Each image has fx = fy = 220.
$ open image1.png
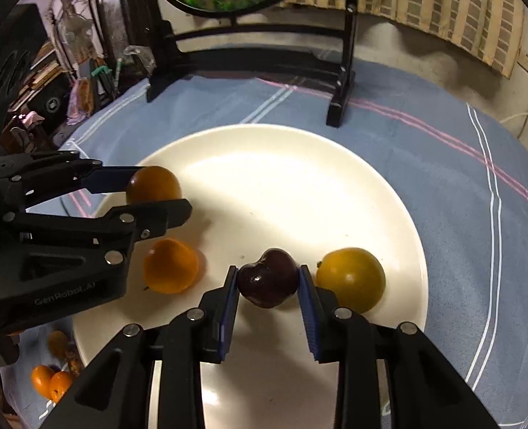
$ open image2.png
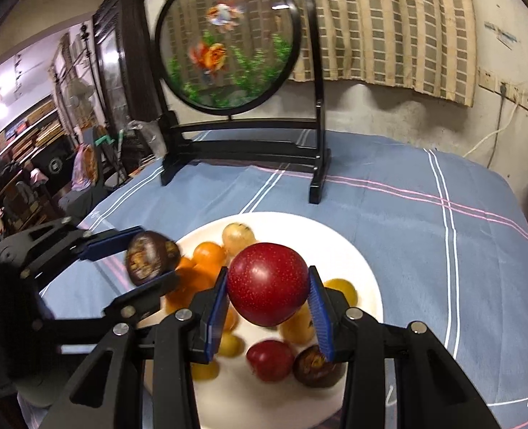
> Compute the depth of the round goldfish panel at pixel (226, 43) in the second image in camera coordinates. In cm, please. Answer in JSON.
{"estimate_cm": 28.3}
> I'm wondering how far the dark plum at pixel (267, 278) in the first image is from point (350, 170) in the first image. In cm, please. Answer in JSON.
{"estimate_cm": 10.5}
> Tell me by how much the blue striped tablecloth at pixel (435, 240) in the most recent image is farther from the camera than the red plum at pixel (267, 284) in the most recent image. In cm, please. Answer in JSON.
{"estimate_cm": 13.2}
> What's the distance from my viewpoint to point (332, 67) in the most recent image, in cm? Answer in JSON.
{"estimate_cm": 66.4}
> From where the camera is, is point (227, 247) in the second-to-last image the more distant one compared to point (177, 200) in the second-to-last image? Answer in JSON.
{"estimate": true}
